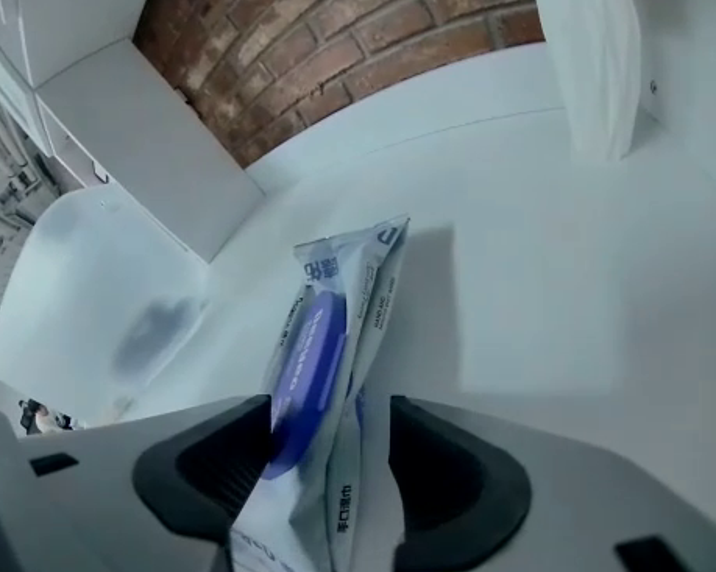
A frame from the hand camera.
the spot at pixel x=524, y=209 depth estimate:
6 inches
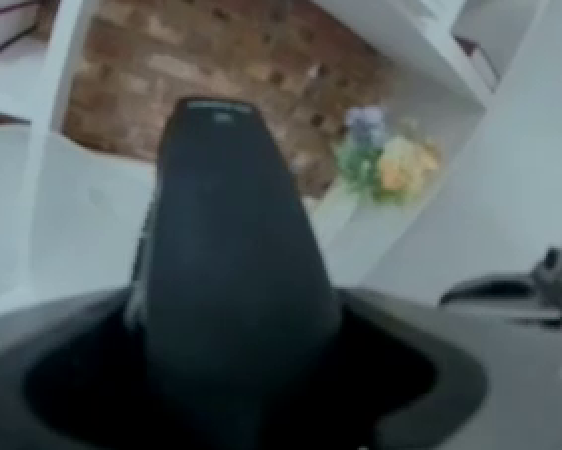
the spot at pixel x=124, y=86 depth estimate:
19 inches
